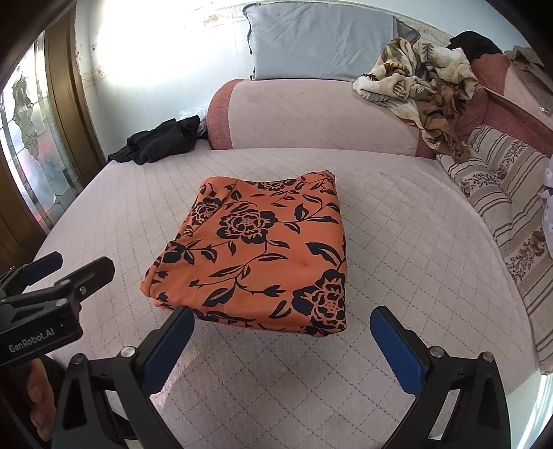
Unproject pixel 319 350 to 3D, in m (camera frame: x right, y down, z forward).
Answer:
(0.050, 0.139, 0.251)

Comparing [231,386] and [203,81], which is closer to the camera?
[231,386]

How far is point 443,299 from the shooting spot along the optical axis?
28.7 cm

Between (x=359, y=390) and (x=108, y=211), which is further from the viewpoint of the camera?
(x=108, y=211)

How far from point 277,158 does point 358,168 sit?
24.5 centimetres

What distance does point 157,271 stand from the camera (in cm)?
23.0

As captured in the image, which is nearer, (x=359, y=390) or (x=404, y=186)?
(x=359, y=390)

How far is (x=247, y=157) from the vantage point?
2.089ft

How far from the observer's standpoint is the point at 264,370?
0.235 metres

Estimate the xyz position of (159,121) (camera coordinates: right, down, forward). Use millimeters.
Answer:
(-656, -661, 895)

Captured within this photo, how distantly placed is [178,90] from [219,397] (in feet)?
3.892

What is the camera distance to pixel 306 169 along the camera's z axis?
57.3 centimetres

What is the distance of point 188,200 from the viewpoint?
1.578ft

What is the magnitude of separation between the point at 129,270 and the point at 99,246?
165 millimetres

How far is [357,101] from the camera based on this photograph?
0.593 m

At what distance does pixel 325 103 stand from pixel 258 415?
81.4cm

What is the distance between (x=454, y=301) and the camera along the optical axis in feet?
0.918

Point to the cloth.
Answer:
(263,255)
